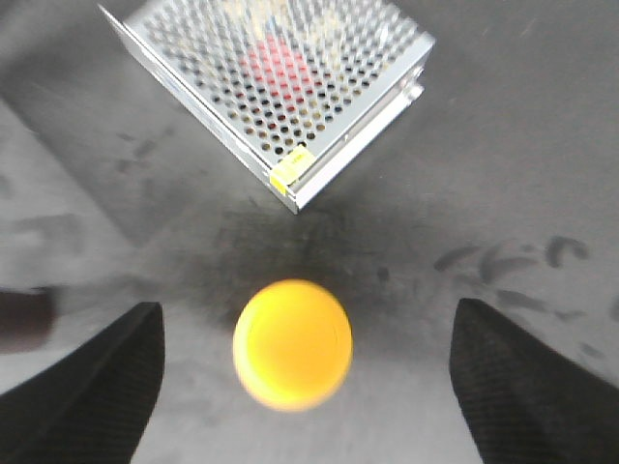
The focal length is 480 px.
Input: camera to the surface at (503, 251) distance pls
[centimetres]
Output: 24.5
Input: the surface at (23, 387) further from lens than the surface at (581, 140)
Output: No.
Input: Say the depth of the surface at (37, 16). [centimetres]
Output: 27.1
Input: Report the depth value at the surface at (182, 209). [centimetres]
Output: 24.6
Input: Work out how far the surface at (9, 230) is from the camera's viewpoint. [centimetres]
Output: 24.1
Input: How far is the surface at (127, 196) from me, looking through this camera, in centimetres?
Output: 24.7
